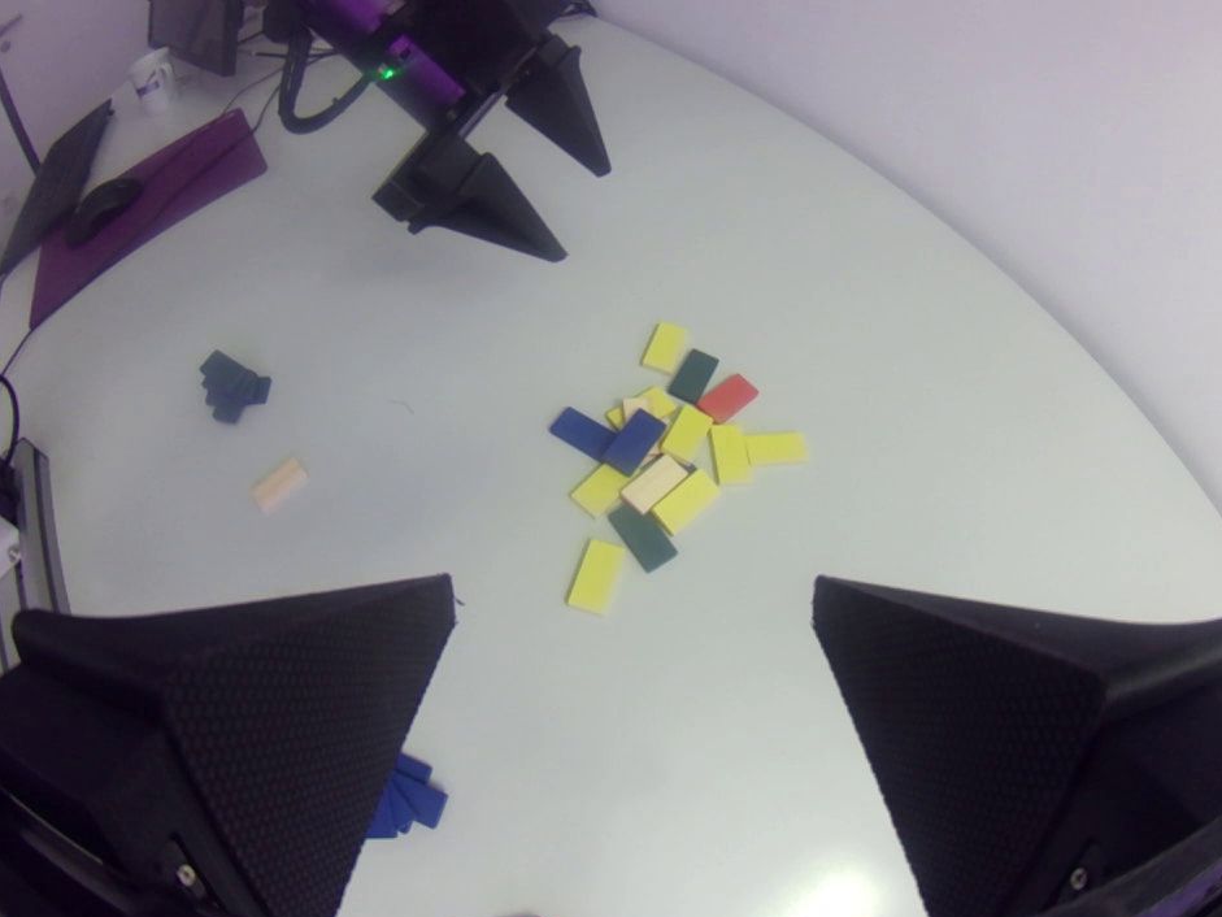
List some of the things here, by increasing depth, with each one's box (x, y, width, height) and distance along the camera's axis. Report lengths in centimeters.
- blue block: [395, 775, 52, 52]; 24.5 cm
- yellow block: [566, 539, 59, 74]; 32.4 cm
- dark green block: [609, 503, 69, 70]; 34.1 cm
- yellow block: [652, 470, 67, 65]; 35.1 cm
- yellow block: [621, 456, 66, 57]; 35.4 cm
- yellow block: [570, 464, 59, 54]; 35.5 cm
- blue block: [601, 410, 65, 64]; 36.0 cm
- yellow block: [709, 425, 42, 59]; 37.3 cm
- blue block: [549, 408, 67, 53]; 37.4 cm
- yellow block: [662, 405, 51, 57]; 37.9 cm
- yellow block: [745, 433, 63, 33]; 38.2 cm
- red block: [697, 374, 61, 49]; 39.6 cm
- yellow block: [642, 322, 45, 51]; 41.5 cm
- purple mat: [30, 109, 238, 220]; 50.9 cm

